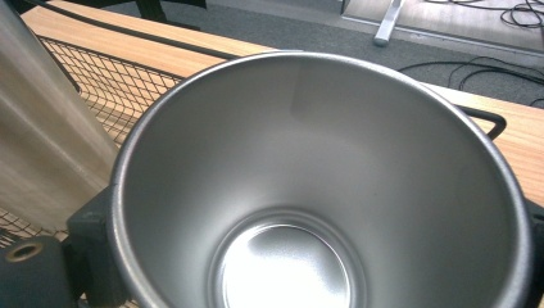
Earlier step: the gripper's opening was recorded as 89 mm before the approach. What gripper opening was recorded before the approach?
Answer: The recorded gripper opening was 89 mm.
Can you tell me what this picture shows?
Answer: It looks down into an empty, shiny metal container, with a wire mesh basket on a light wooden surface behind it and dark cables on the grey floor beyond.
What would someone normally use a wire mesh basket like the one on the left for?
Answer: It is normally used to hold or store items.
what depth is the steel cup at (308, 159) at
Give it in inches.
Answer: Around 5.0in
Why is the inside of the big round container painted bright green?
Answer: It's not green; it's silver-grey.
